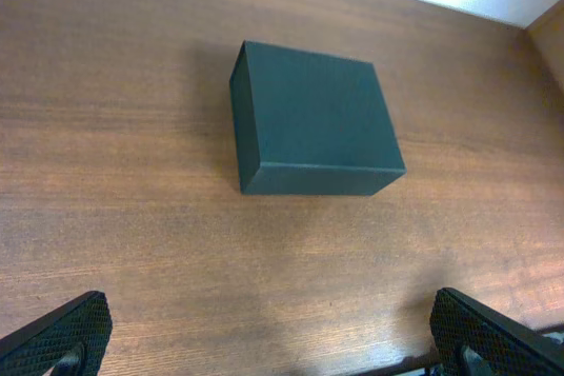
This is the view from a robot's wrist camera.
Judging by the image, how wide do you think the dark green box @ column 318, row 147 is? Use m. Return JSON.
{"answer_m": 0.214}

camera to the dark green box @ column 318, row 147 distance pls
Use m. Return JSON.
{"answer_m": 0.406}

